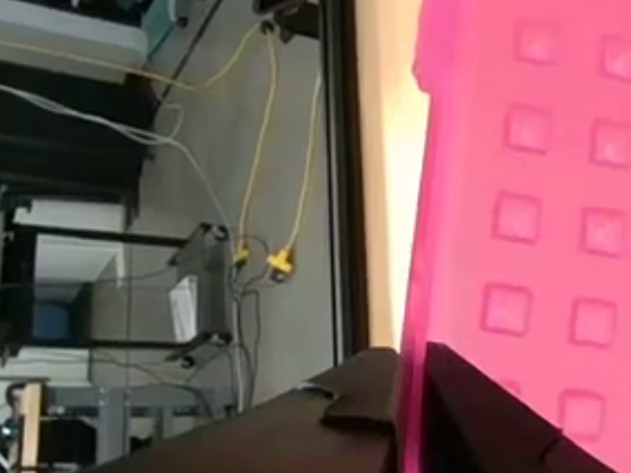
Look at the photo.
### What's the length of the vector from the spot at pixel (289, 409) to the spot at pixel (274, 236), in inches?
about 118.8 in

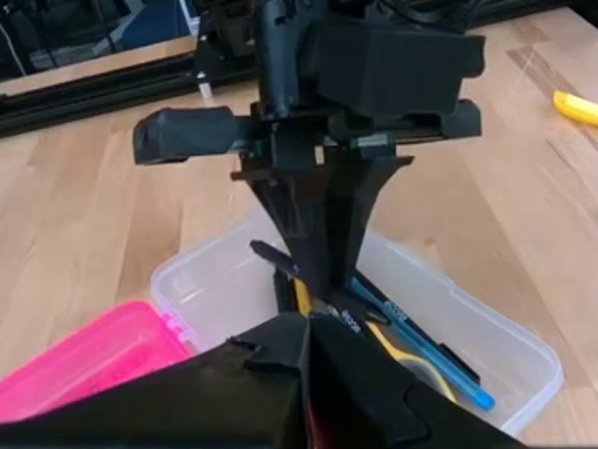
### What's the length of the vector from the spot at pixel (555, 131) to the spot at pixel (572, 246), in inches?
about 5.3 in

